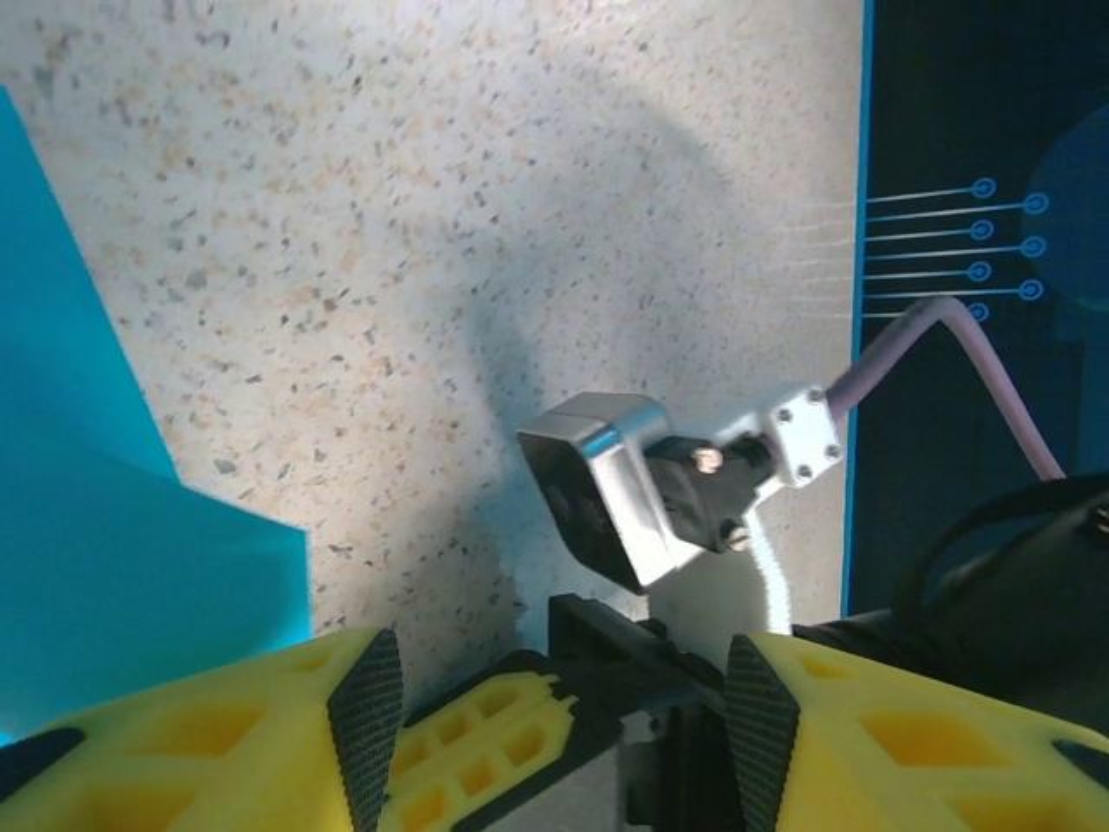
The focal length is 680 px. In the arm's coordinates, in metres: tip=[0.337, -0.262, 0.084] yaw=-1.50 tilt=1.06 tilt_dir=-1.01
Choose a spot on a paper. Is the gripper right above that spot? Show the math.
Paper: pixel (104, 572)
Where the gripper would land: (246, 574)
Offset right in the picture ~ -0.026 m
Offset up in the picture ~ 0.007 m
Picture right, in the arm's axes = (cos(yaw), sin(yaw)) = (cos(-1.50), sin(-1.50)) = (0.071, -0.997)
Picture up, in the arm's axes = (-sin(yaw), cos(yaw)) = (0.997, 0.071)
Move = offset right * picture right + offset up * picture up = -0.026 * (0.071, -0.997) + 0.007 * (0.997, 0.071) = (0.005, 0.026) m
Target = tip + move = (0.337, -0.262) + (0.005, 0.026) = (0.342, -0.236) m
Distance to move = sqrt(0.005**2 + 0.026**2) = 0.026 m
Lined up (within 0.02 m)? 0.026 >= 0.02, so no
